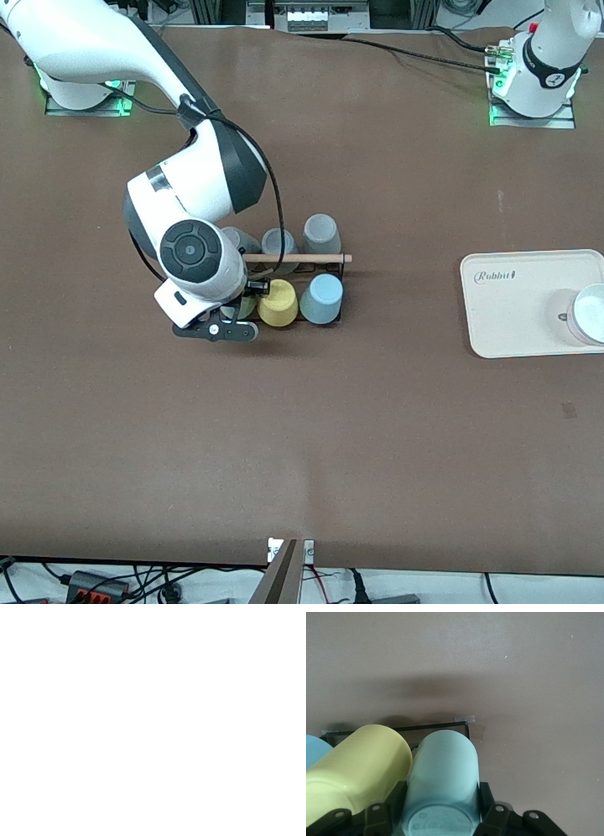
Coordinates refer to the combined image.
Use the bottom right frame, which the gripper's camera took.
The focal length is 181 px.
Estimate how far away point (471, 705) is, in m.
0.268
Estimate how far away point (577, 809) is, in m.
0.339
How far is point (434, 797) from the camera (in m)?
0.119
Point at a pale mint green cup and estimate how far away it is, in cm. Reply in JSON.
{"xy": [441, 775], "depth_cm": 13.7}
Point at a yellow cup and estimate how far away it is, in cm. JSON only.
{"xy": [362, 766], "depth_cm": 13.8}
